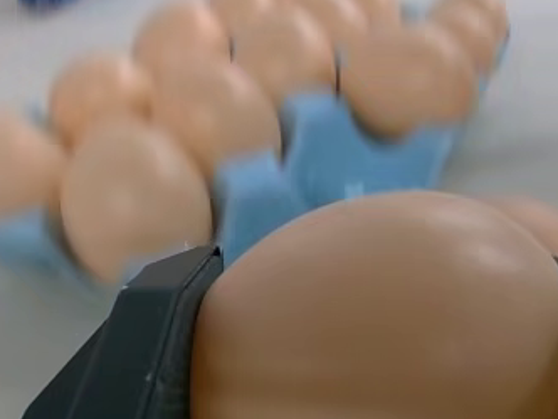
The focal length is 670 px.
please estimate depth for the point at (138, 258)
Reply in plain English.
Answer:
The point at (138, 258) lies at roughly 16.8 cm from the camera.
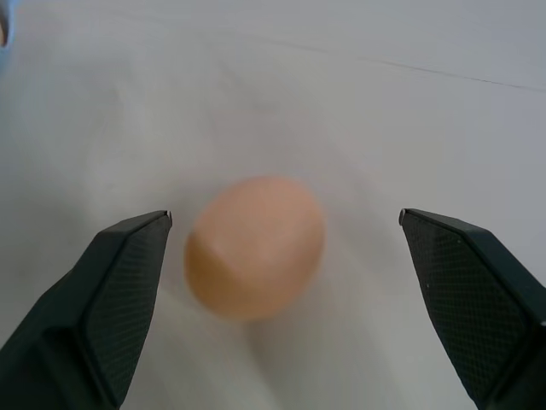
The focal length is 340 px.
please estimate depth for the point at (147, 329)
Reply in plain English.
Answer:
The point at (147, 329) lies at roughly 8.2 cm from the camera.
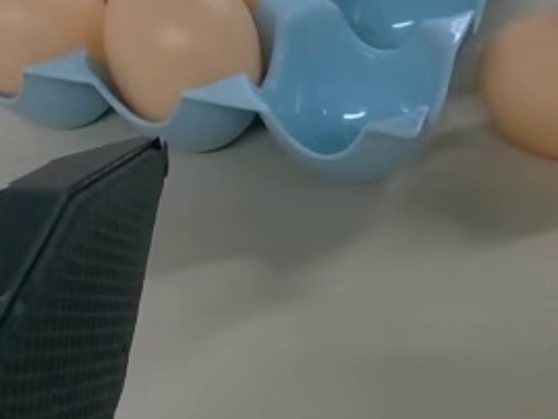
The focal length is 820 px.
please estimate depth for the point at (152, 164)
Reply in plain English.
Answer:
The point at (152, 164) lies at roughly 10.0 cm from the camera.
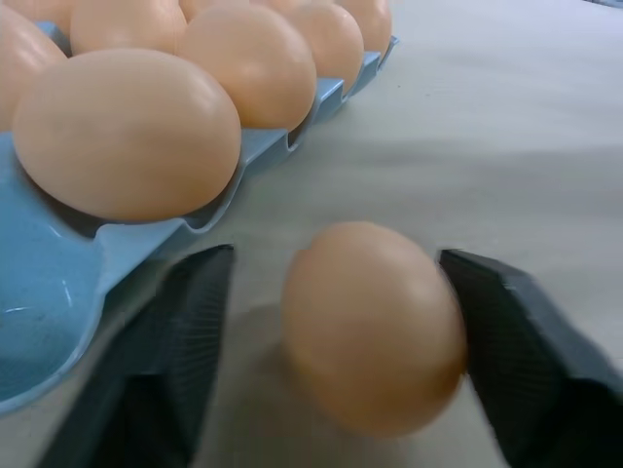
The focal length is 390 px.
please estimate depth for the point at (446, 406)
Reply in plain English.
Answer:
The point at (446, 406) lies at roughly 7.8 cm from the camera.
